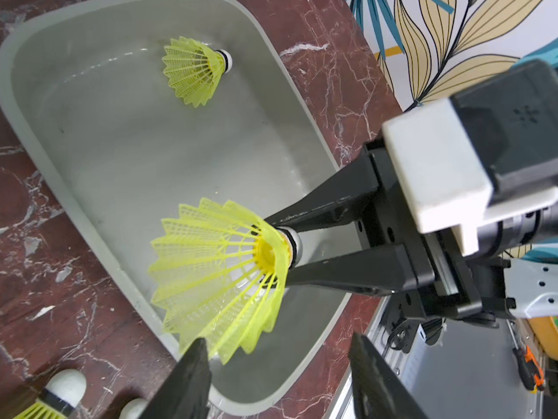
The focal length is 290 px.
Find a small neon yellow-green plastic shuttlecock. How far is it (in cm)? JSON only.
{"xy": [195, 65], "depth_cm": 32.0}
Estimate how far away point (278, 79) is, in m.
0.356
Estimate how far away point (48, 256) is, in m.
0.235
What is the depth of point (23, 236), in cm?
22.8
